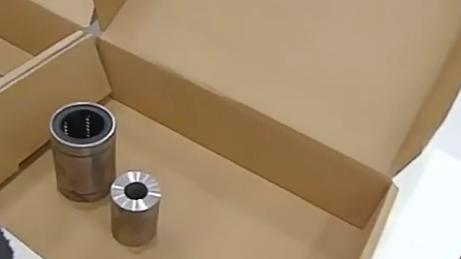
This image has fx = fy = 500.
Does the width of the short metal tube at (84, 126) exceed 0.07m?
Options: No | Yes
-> No
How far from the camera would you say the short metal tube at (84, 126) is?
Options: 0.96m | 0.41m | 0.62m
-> 0.41m
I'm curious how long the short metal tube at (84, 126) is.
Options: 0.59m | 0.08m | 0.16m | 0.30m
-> 0.08m
